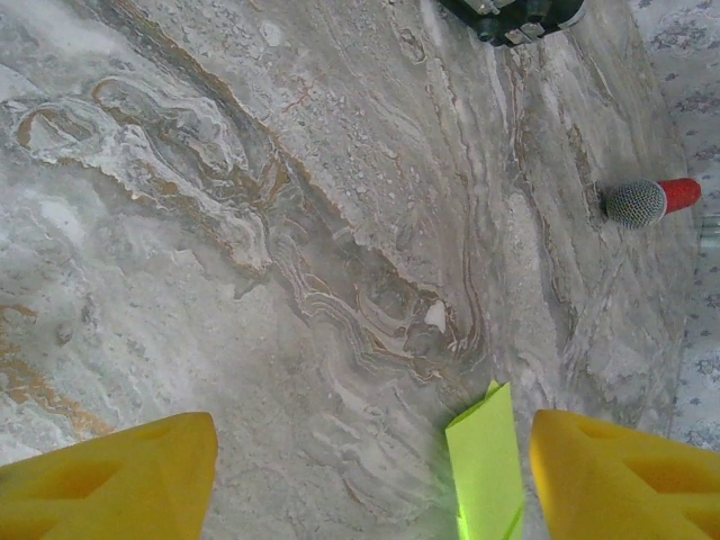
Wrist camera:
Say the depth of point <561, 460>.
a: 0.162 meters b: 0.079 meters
b: 0.079 meters
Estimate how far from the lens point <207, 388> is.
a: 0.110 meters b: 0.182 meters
b: 0.182 meters
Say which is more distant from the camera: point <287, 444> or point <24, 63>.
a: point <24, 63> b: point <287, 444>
b: point <287, 444>
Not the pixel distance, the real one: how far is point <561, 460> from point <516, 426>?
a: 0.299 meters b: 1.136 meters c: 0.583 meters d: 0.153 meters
a: 0.299 meters
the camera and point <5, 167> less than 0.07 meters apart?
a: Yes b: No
b: No
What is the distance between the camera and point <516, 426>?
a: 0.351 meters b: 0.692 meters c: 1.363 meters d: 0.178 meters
a: 0.351 meters
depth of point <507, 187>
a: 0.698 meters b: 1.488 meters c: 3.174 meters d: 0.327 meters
d: 0.327 meters
